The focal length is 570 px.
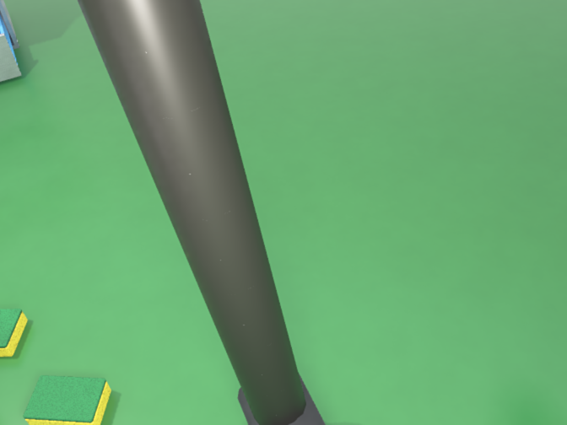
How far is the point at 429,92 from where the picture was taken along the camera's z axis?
4.242 ft

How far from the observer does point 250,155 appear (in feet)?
3.83

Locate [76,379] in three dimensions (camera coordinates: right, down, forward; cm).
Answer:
(-28.6, 23.1, 77.4)

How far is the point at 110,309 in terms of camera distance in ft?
2.95

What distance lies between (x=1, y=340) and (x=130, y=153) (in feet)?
1.62

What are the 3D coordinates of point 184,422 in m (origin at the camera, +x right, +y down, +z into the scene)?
(-0.133, 0.280, 0.755)

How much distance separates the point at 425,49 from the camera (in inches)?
56.49

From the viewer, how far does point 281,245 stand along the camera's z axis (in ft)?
3.21

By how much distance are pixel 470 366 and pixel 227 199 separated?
558mm

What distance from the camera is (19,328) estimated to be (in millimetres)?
866

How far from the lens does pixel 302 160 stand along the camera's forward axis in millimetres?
1144

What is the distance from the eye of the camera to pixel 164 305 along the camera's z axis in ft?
2.95

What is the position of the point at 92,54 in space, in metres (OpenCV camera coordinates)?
(-0.525, -0.435, 1.541)

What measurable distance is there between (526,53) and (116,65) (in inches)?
51.70

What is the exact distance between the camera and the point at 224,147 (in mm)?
350

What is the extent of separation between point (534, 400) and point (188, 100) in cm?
65.5

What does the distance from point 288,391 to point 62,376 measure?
0.38m

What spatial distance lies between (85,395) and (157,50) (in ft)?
1.99
